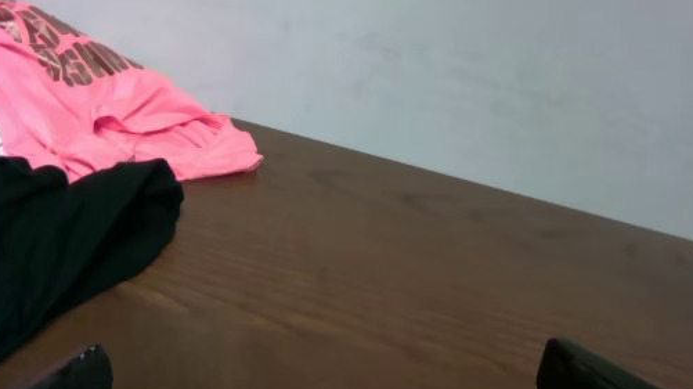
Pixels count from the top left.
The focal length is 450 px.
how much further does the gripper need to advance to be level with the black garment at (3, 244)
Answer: ~148 millimetres
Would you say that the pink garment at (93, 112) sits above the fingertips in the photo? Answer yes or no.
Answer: Yes
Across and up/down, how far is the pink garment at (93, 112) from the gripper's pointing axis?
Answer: 212 millimetres to the left and 37 millimetres down
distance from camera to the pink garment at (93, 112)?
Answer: ~426 millimetres
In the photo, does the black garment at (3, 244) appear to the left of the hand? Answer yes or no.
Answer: Yes
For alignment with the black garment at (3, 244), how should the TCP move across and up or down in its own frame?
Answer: 179 millimetres to the left and 61 millimetres down
